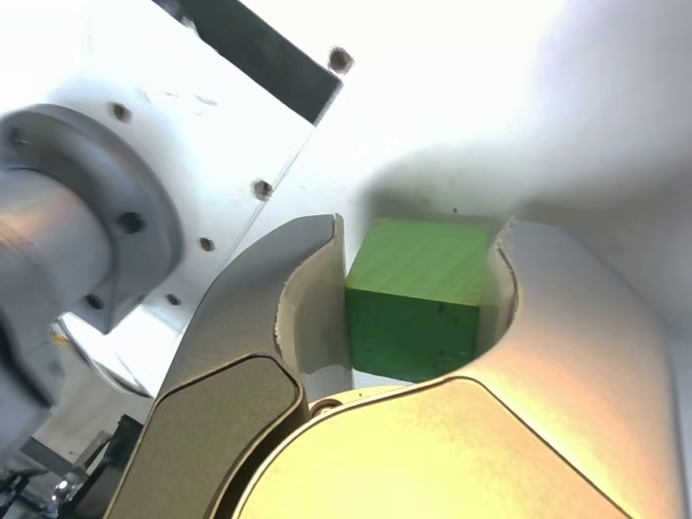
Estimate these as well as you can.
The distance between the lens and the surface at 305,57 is 144 millimeters.
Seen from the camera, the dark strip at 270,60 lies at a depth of 148 millimeters.
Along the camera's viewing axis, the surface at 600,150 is 133 millimeters out.
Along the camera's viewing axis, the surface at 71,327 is 307 millimeters out.
